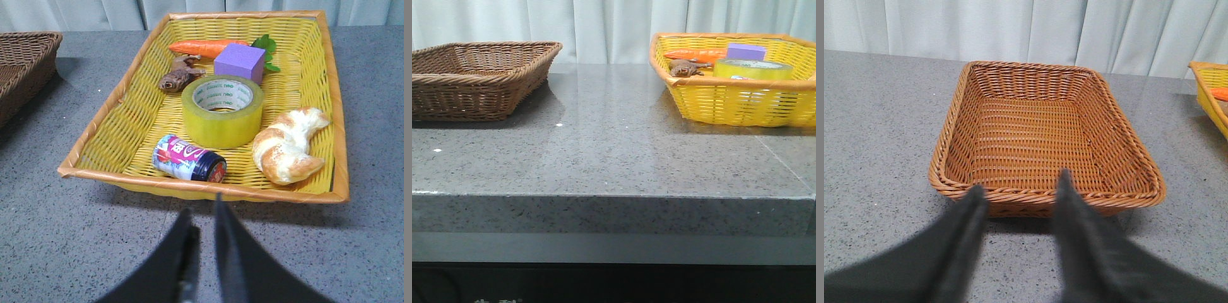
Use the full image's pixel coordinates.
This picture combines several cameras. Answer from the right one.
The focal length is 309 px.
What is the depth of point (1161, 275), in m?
0.070
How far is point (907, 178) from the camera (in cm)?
38.6
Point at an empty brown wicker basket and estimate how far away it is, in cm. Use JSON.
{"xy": [1045, 195], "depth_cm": 29.1}
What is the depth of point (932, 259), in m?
0.070
